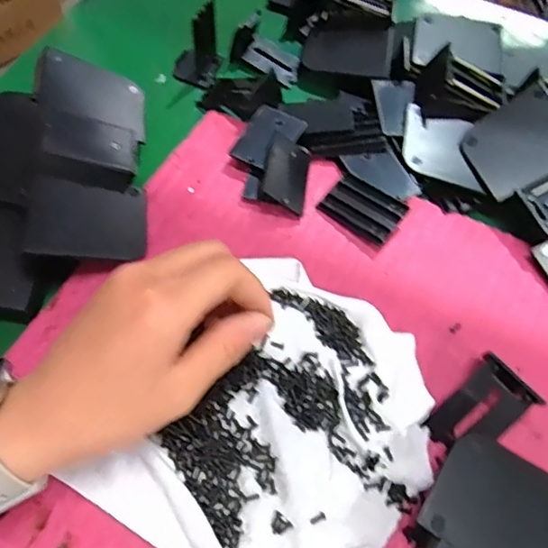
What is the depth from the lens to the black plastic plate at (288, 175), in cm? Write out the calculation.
Edge pixels: (276, 134), (300, 216)
Physical size parallel to the image plane ≈ 5.9 cm
Size in the image = sqrt((300 - 276)^2 + (216 - 134)^2) = 85 px
Focal length ≈ 540 px
Distance = focal length * physical size / size in the image = 540 * 5.9 / 85 = 37.5 cm
